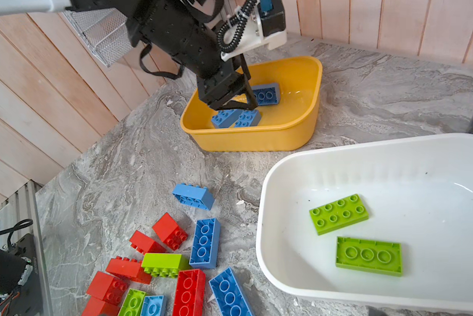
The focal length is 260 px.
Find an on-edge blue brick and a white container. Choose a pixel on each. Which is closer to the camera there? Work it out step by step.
On-edge blue brick: at (203, 258), depth ≈ 34.8 cm
White container: at (455, 199), depth ≈ 28.7 cm
Compare the depths: 28.7 < 34.8
Answer: white container
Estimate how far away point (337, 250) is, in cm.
29.2
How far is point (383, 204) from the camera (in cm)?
31.4
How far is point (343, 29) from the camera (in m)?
0.55
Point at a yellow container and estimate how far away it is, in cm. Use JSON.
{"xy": [284, 130], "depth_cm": 37.2}
